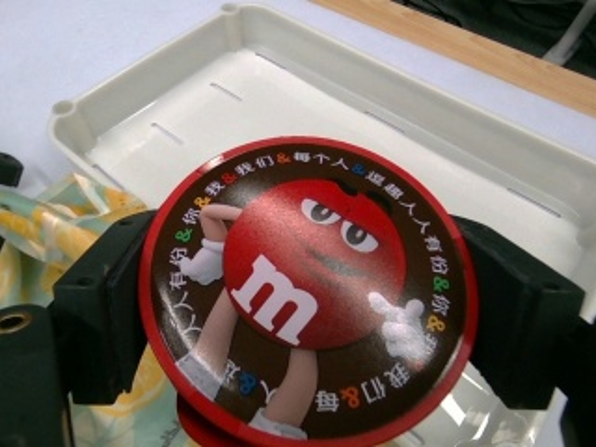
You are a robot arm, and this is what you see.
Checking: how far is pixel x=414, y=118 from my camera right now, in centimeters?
30.8
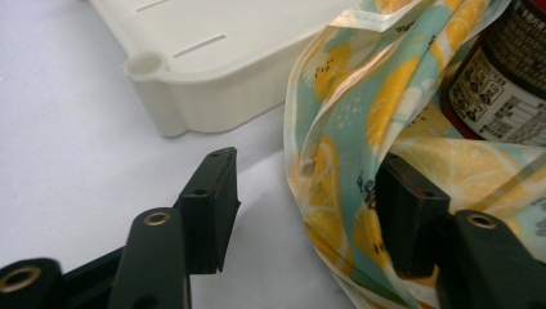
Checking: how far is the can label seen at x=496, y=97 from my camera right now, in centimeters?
11.0
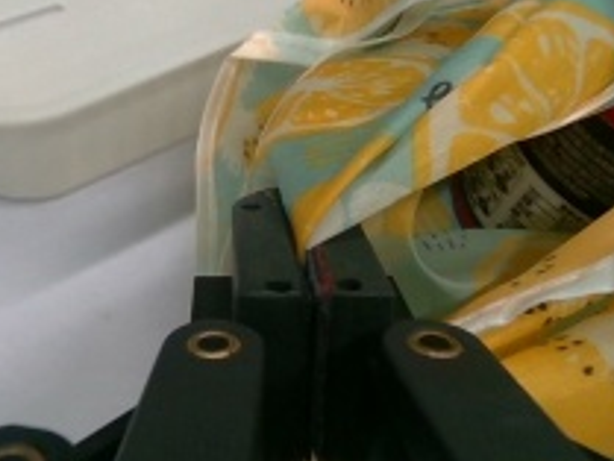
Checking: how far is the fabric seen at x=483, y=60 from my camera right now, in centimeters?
9.6
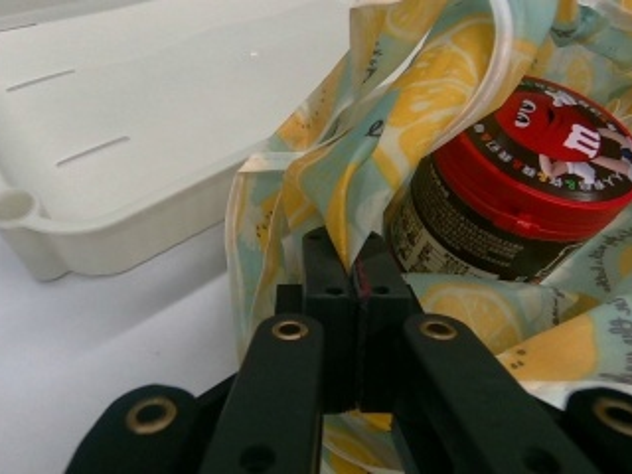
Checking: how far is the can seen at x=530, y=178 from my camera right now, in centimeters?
13.0
